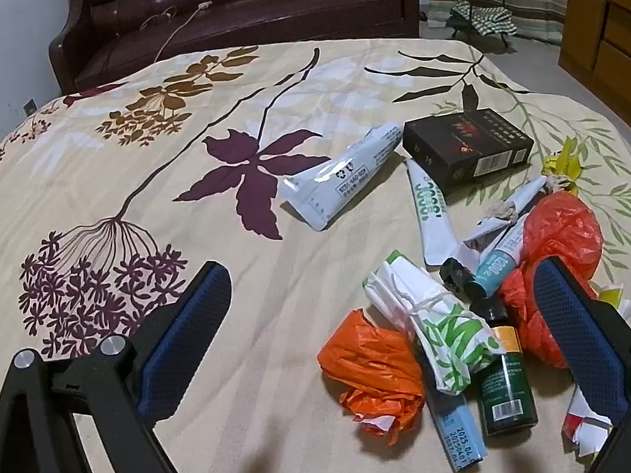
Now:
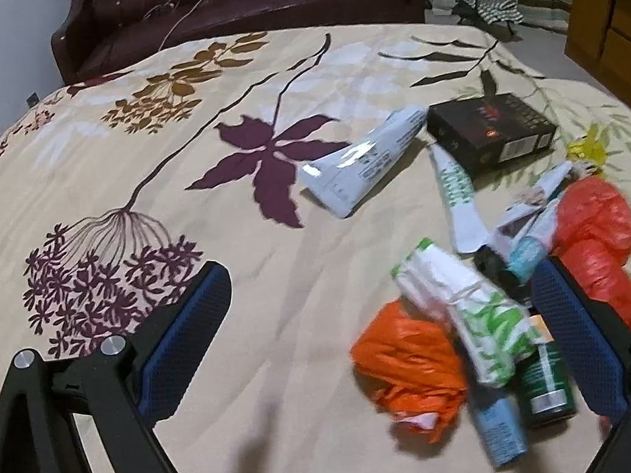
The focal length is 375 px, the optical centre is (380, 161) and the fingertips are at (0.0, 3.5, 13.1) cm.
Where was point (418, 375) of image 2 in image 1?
[377, 380]
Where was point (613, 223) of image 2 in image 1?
[577, 238]
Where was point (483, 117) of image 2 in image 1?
[458, 133]
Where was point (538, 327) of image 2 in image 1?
[498, 338]
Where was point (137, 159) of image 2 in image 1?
[129, 170]
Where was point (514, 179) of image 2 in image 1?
[488, 193]
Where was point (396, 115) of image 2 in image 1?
[374, 132]
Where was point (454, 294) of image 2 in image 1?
[416, 304]
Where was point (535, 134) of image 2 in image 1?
[509, 150]
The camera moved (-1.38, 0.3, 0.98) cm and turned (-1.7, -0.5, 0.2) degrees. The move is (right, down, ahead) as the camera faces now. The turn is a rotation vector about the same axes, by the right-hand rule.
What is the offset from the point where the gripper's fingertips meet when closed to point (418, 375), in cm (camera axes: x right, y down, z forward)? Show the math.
Match in image 1: (377, 380)
Lens distortion: too large to triangulate
Depth ≈ 12.4 cm
Right of the camera ≈ 1.4 cm
Down from the camera ≈ 8.1 cm
From the fingertips = (right, down, depth) - fingertips = (1.4, 8.1, 12.4) - (0.0, 3.5, 13.1) = (1.4, 4.6, -0.7) cm
Would the fingertips close on that exact spot? no
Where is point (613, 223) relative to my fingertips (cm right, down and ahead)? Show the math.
Match in image 1: (577, 238)
Lens distortion: too large to triangulate
Depth ≈ 15.6 cm
Right of the camera ≈ 11.4 cm
Down from the camera ≈ 3.0 cm
From the fingertips = (right, down, depth) - fingertips = (11.4, 3.0, 15.6) - (0.0, 3.5, 13.1) = (11.4, -0.5, 2.5) cm
Would the fingertips close on that exact spot? no
